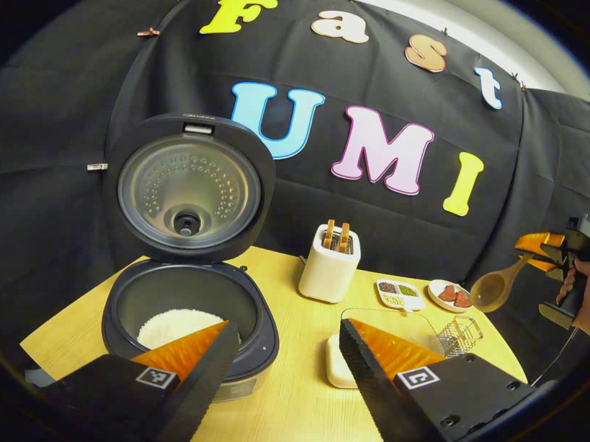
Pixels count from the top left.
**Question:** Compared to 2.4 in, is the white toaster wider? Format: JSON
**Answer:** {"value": true}

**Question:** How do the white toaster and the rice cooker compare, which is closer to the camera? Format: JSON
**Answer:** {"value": "rice cooker"}

